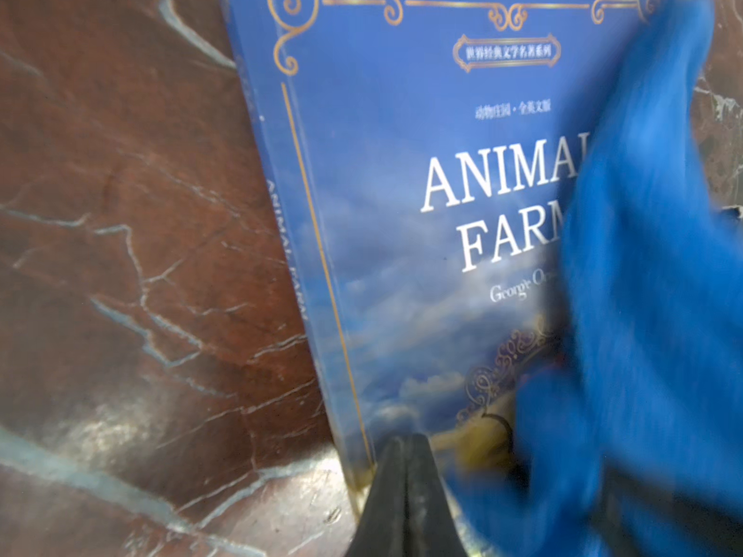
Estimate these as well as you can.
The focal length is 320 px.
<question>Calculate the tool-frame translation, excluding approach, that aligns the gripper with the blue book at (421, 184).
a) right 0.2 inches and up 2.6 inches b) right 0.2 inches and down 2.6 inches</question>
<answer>a)</answer>
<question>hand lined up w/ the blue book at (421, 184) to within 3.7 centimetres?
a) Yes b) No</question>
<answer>b)</answer>
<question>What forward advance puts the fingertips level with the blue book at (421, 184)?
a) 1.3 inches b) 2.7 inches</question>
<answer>a)</answer>
